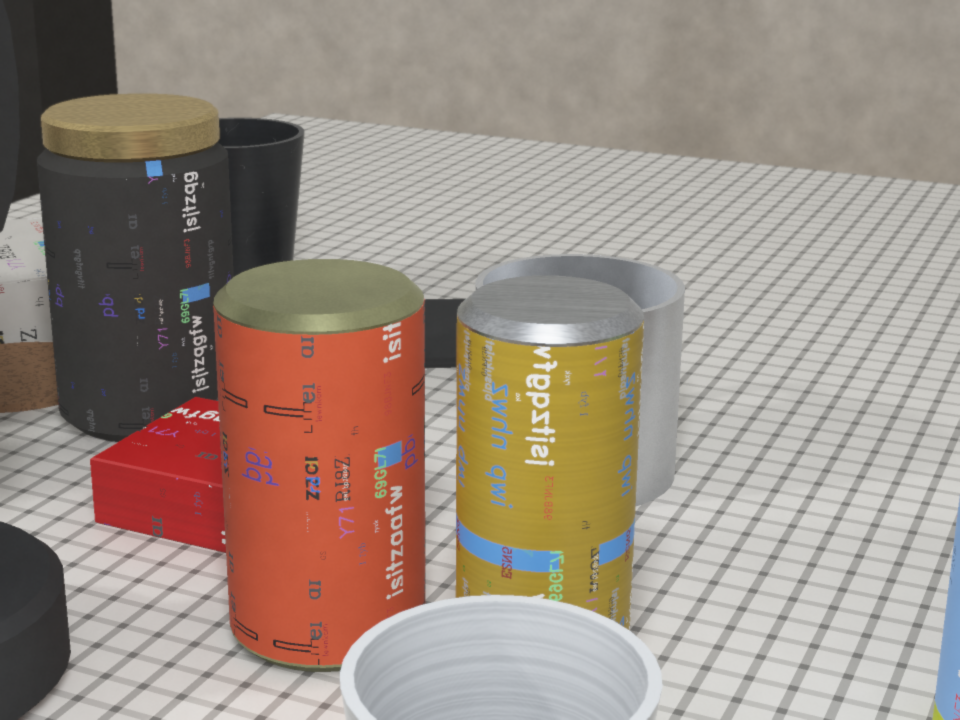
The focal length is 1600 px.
Find the distance between the jar at (133,255) and the point at (466,304). [centimeters]
24.9 cm.

Find which of the can at (321,454) and the jar at (133,255) lies farther from the camera.
The jar.

Of the point at (350,391) and the point at (872,282), is the latter farther from the camera?
Yep.

Given the point at (11,681) and the point at (839,333), return the one closer to the camera.
The point at (11,681).

Which one's further back, the point at (466,304) or the point at (246,188)?
The point at (246,188).

